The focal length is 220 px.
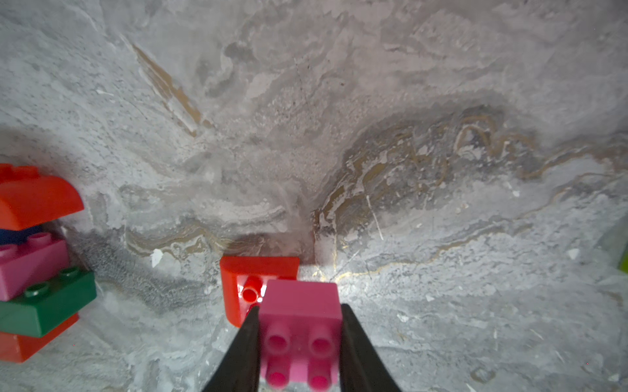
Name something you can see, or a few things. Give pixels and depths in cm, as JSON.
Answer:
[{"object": "small pink studded plastic brick", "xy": [303, 326], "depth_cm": 7.2}]

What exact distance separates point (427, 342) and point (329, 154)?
0.419ft

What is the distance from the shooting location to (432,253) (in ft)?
0.42

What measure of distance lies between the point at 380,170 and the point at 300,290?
7.4cm

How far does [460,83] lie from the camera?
10.9 cm

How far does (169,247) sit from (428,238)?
15.7 cm

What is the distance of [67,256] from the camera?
0.479 ft

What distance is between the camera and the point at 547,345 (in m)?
0.13

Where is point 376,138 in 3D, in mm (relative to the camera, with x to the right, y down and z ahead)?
(40, -27, 117)

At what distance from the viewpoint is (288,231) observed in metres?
0.13

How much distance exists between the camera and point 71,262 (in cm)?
14.8

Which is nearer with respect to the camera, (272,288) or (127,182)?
(272,288)

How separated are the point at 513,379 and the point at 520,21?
192mm

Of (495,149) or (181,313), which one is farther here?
(181,313)

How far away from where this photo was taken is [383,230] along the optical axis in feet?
0.41

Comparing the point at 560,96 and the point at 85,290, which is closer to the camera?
the point at 560,96

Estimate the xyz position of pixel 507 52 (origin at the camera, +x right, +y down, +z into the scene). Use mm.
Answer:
(98, -63, 105)

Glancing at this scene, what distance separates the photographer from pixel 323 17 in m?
0.11
